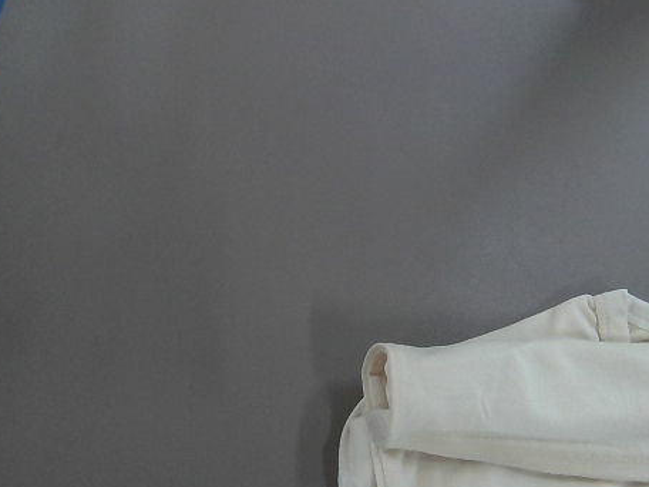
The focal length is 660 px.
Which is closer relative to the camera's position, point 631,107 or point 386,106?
point 386,106

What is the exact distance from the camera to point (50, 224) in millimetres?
315

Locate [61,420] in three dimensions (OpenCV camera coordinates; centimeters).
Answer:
(-11.4, 7.7, 28.4)

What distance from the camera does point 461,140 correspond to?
1.231 feet

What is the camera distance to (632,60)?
1.375 feet

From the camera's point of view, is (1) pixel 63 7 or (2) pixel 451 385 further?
(1) pixel 63 7

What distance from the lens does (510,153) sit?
0.378 metres

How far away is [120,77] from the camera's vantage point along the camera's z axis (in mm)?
350

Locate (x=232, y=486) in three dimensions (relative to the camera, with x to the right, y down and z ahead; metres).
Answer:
(-0.041, 0.107, 0.287)

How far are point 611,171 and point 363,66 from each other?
15.5 cm

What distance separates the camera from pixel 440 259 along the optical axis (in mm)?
346

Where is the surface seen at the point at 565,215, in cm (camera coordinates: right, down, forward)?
(13.4, -1.5, 37.0)

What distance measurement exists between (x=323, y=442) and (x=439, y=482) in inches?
2.26

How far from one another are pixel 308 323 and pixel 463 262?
9.0cm

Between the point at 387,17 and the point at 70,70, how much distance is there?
180 mm

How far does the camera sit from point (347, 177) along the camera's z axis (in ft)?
1.160

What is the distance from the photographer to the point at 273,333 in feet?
1.035

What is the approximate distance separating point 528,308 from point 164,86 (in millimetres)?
224

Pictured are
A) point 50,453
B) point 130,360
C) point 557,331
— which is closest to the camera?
point 50,453

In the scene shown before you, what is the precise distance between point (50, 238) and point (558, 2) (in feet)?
1.092

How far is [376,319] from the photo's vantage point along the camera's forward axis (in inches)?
12.91

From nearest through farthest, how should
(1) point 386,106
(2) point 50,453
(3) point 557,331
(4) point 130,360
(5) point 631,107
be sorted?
(2) point 50,453
(4) point 130,360
(3) point 557,331
(1) point 386,106
(5) point 631,107

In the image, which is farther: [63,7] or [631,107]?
[631,107]
